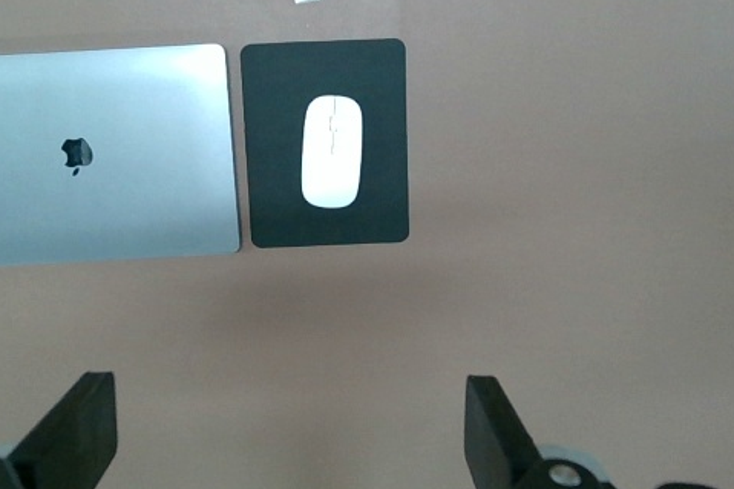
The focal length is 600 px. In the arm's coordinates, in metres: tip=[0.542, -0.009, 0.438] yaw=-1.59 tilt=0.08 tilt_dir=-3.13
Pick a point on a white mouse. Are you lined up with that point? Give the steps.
White mouse: at (333, 118)
Where the gripper would land: (318, 152)
Offset right in the image ≈ 0.015 m
Offset up in the image ≈ 0.033 m
Image right, in the arm's axes = (cos(yaw), sin(yaw)) = (cos(-1.59), sin(-1.59)) = (-0.019, -1.000)
Image up, in the arm's axes = (-sin(yaw), cos(yaw)) = (1.000, -0.019)
Move = offset right × image right + offset up × image up = 0.015 × (-0.019, -1.000) + 0.033 × (1.000, -0.019) = (0.033, -0.016) m
Target = tip + move = (0.542, -0.009) + (0.033, -0.016) = (0.575, -0.025) m
Length of the move = √(0.033² + (-0.016)²) = 0.037 m
Lined up (within 0.02 m)? 0.037 ≥ 0.02, so no
